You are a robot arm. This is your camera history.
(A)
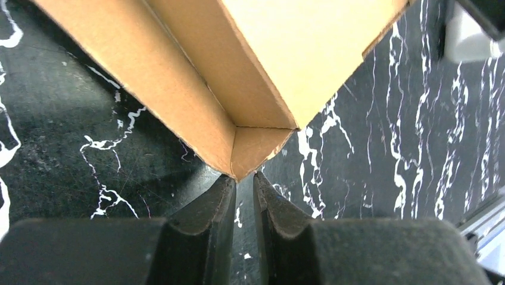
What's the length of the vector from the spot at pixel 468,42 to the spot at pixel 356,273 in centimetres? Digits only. 37.3
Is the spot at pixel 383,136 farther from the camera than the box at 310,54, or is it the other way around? spot at pixel 383,136
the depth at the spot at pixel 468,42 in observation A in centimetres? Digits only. 28.7
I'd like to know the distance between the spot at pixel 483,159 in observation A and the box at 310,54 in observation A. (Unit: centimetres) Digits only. 48.1
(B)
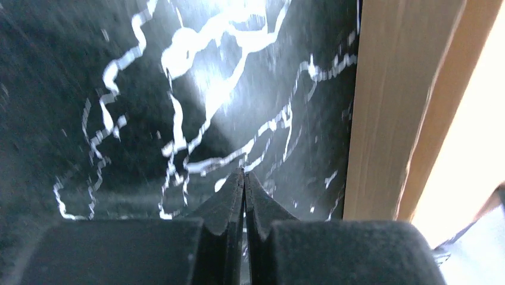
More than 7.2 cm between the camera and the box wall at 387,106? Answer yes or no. Yes.
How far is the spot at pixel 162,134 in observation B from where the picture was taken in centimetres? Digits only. 12.8
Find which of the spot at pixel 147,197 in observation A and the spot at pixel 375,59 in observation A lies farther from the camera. spot at pixel 375,59 in observation A
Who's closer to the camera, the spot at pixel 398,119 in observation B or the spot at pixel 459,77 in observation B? spot at pixel 459,77 in observation B
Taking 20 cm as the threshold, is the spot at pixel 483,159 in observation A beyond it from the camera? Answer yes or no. Yes.
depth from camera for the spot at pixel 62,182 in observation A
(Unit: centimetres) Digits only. 13.4
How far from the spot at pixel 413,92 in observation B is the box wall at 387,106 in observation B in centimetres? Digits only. 2.1
